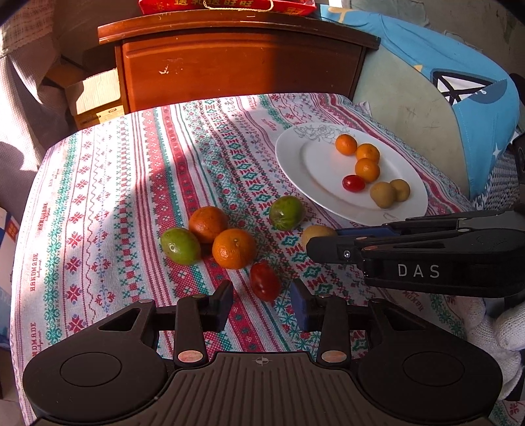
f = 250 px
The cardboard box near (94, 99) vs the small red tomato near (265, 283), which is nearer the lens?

The nearer one is the small red tomato.

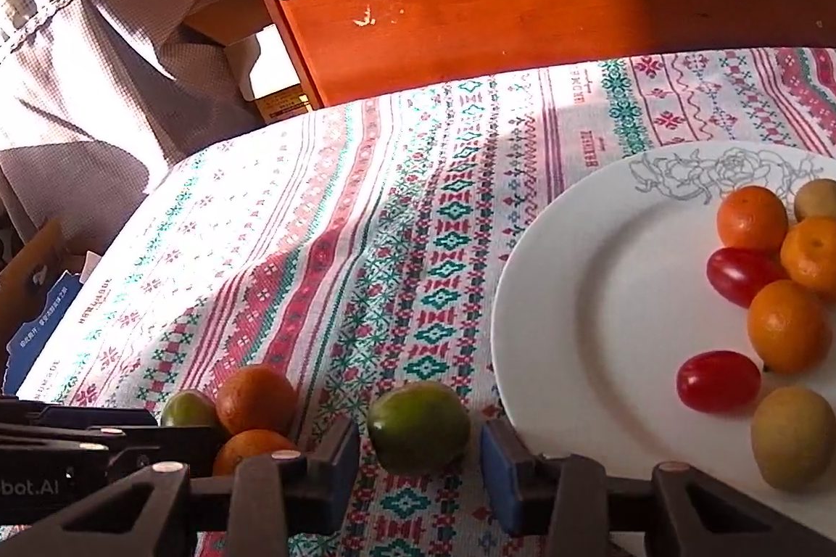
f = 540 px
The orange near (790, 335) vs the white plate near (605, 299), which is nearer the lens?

The nearer one is the orange.

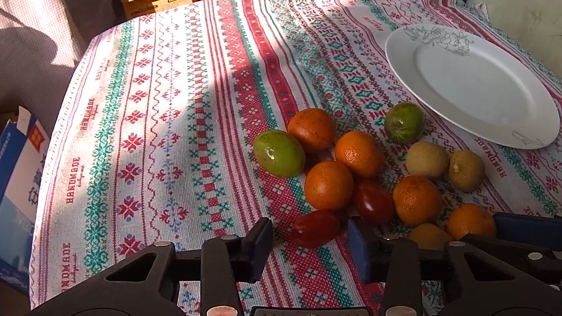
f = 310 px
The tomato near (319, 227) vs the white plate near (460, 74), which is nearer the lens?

The nearer one is the tomato.

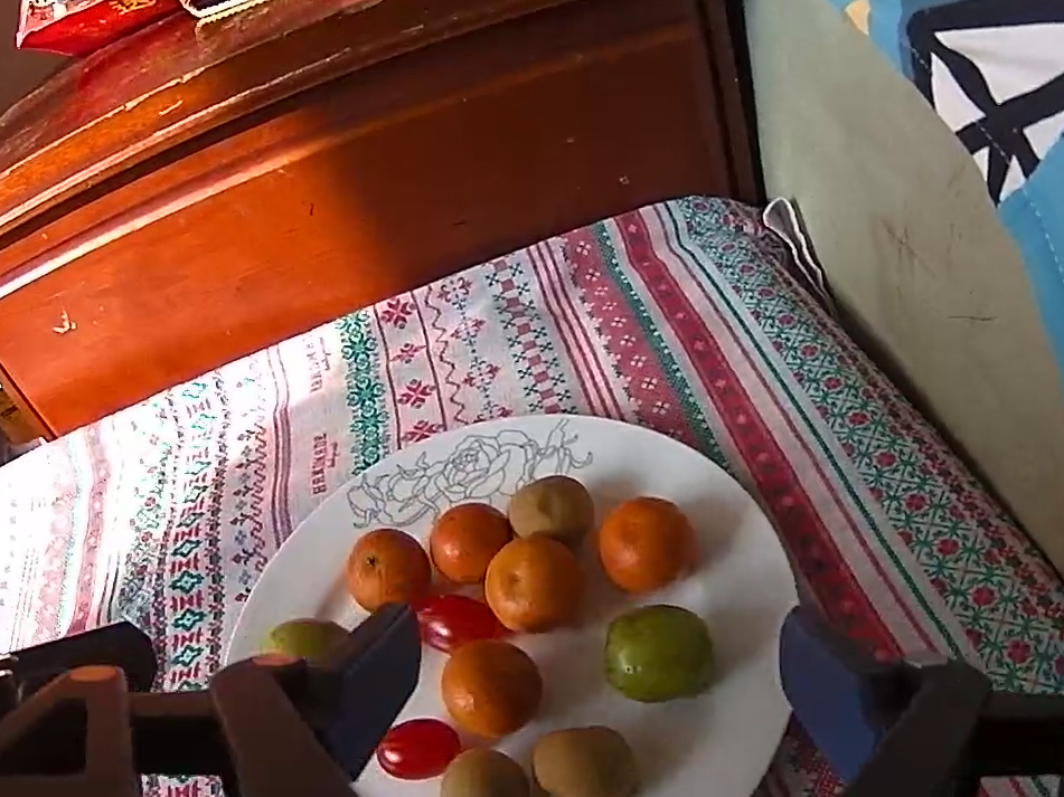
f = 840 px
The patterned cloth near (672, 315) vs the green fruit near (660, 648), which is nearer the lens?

The nearer one is the green fruit.

